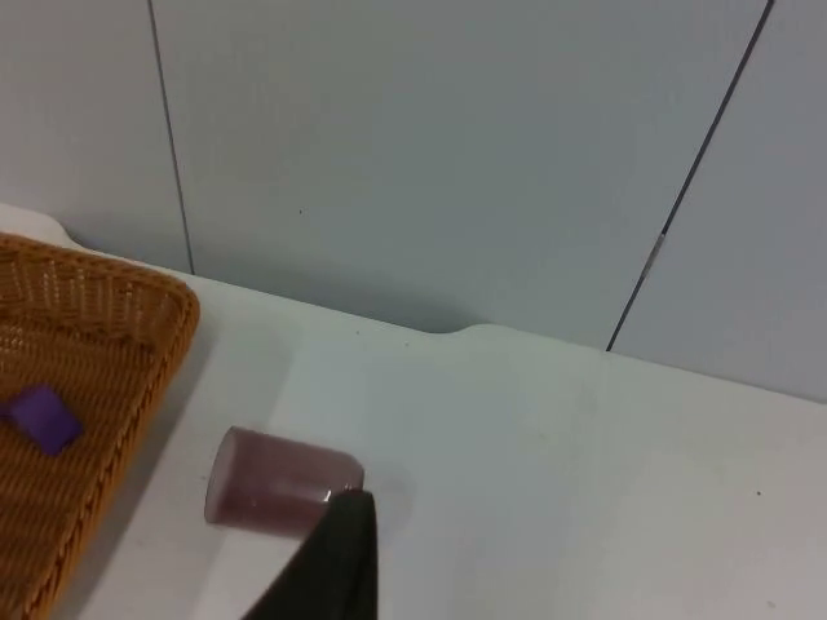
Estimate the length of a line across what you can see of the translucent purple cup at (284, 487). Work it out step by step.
True size ≈ 6.3 cm
Endpoints: (274, 532), (295, 442)
Size in pixels = sqrt((295 - 274)^2 + (532 - 442)^2) = 92 px
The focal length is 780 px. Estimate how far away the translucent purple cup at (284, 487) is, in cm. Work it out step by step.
Depth = focal length * true size / size in pixels = 780 * 6.3 / 92 = 53.4 cm
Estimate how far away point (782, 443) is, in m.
0.677
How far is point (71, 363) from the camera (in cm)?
63.6
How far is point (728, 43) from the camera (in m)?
0.472
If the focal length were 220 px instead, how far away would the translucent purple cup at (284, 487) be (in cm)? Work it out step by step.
Depth = focal length * true size / size in pixels = 220 * 6.3 / 92 = 15.1 cm
